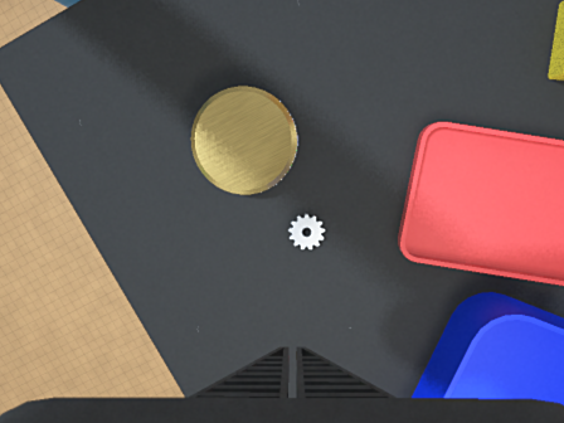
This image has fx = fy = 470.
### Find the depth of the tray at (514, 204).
40.3 centimetres.

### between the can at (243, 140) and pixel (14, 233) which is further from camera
Pixel (14, 233).

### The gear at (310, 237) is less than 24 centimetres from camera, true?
No.

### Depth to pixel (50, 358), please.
142.7 centimetres.

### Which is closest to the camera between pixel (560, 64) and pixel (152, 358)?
Pixel (560, 64).

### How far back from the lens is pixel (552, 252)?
40.7 centimetres.

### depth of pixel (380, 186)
41.0 centimetres.

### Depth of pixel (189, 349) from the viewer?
44.2 centimetres.

